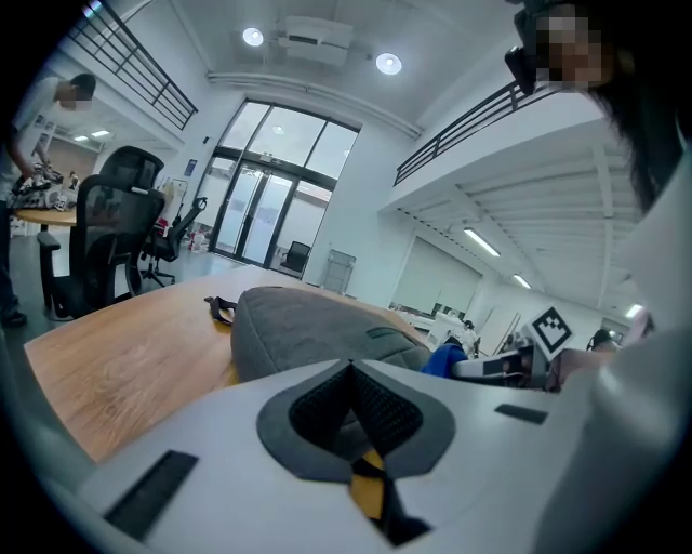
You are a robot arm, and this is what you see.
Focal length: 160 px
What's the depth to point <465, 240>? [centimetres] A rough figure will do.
Around 379 centimetres.
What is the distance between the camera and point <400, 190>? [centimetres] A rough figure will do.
Around 286 centimetres.
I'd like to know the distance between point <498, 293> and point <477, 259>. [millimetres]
Around 1854 millimetres.
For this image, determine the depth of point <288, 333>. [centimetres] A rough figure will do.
Around 17 centimetres.
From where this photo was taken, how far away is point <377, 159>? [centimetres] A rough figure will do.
Around 361 centimetres.
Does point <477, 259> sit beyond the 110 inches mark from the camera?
Yes.
